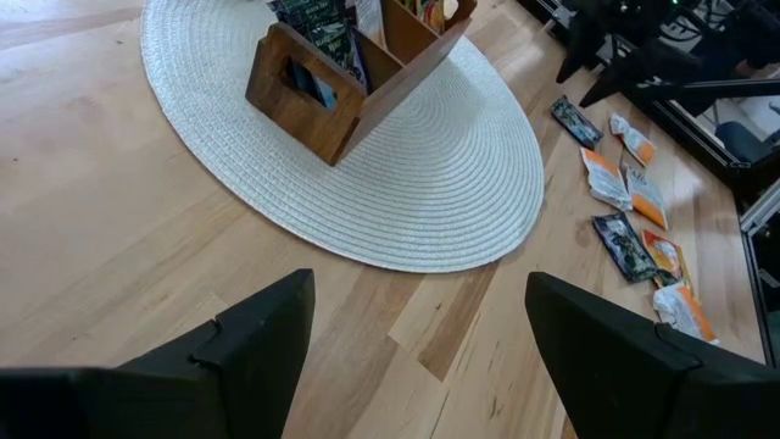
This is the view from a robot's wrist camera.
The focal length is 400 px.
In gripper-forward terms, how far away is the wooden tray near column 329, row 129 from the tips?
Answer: 0.174 metres along the approach axis.
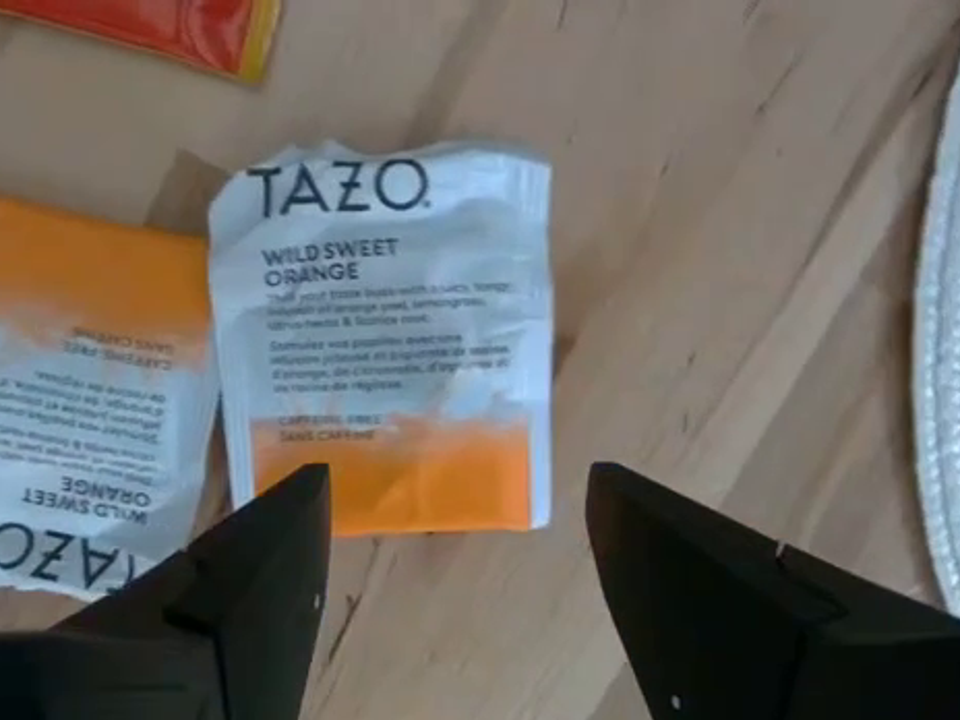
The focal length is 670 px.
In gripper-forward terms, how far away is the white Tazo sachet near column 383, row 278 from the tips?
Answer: 0.043 metres along the approach axis.
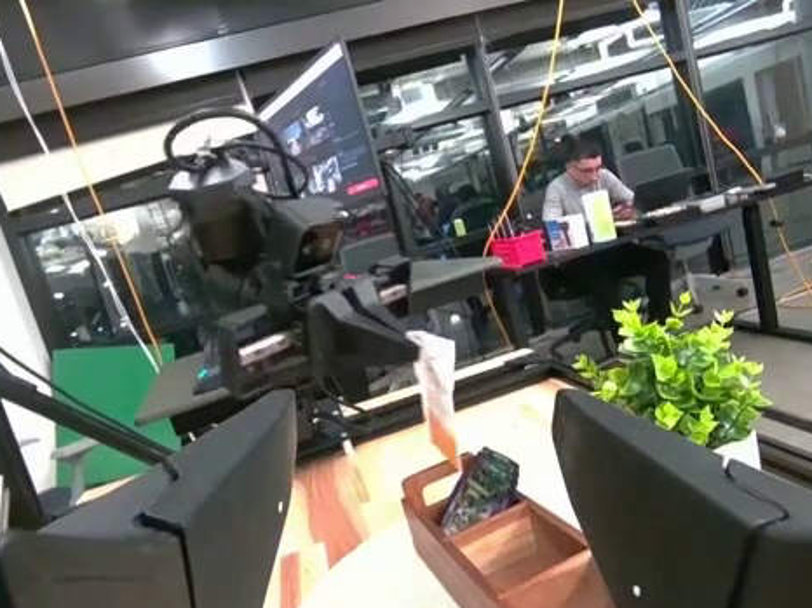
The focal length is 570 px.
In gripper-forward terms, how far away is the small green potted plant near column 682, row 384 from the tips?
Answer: 0.227 metres along the approach axis.
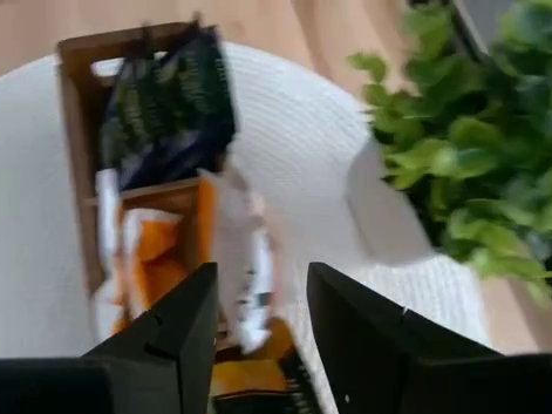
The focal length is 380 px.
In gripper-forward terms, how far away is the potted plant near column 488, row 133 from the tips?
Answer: 0.012 metres along the approach axis.
